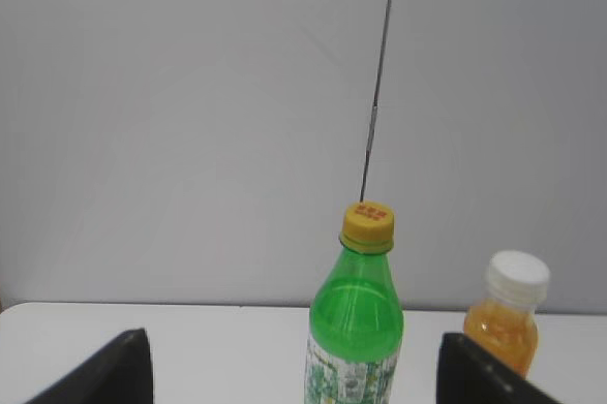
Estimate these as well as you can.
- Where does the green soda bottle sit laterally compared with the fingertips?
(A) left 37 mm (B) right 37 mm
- (B)
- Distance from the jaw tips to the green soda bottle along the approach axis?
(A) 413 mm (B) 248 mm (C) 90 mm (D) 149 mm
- (D)
